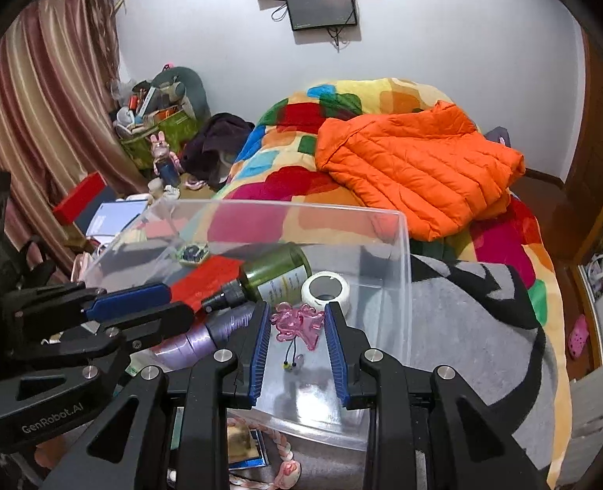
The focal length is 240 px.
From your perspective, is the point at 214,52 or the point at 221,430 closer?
the point at 221,430

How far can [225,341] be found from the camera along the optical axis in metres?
0.16

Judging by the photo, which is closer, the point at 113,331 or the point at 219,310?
the point at 113,331

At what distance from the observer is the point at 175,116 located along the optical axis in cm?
135.8

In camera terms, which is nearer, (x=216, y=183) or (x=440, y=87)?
(x=216, y=183)

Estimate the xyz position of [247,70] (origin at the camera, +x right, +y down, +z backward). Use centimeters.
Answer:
(-36.4, -121.5, -133.8)

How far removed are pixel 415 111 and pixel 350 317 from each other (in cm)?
74.2

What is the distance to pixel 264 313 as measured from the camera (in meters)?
0.11

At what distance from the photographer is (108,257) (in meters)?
0.18

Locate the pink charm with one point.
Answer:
(299, 323)

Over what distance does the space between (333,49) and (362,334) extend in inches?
65.64

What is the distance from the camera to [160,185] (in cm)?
93.1

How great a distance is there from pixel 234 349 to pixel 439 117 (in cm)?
60.5

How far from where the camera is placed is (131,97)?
4.325ft

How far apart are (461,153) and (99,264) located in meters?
0.58

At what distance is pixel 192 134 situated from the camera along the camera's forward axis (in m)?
1.50

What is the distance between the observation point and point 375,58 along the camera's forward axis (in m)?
1.14

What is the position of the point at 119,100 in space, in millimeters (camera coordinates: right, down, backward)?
(-1485, -1214, -1301)
